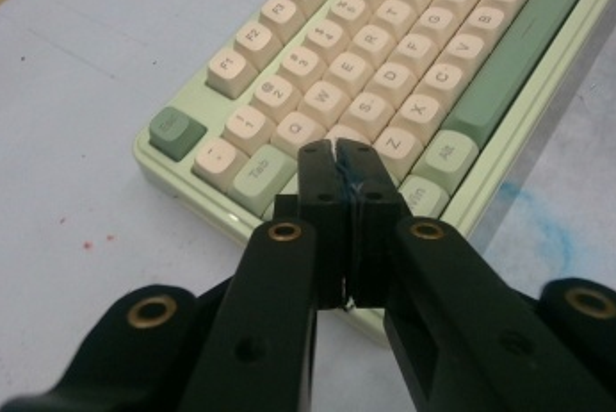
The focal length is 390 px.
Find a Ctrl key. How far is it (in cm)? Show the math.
Pixel: (175, 131)
Edge pixels: (154, 120), (192, 146)
Apparent span = √((192 − 154)² + (146 − 120)²) = 46 px
Real span ≈ 1.9 cm
Depth = focal length × real span / apparent span = 390 × 1.9 / 46 = 16.1 cm
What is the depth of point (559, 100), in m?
0.178
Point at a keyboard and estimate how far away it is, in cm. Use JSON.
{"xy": [417, 68], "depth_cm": 16.5}
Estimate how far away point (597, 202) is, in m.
0.155
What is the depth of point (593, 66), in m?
0.183
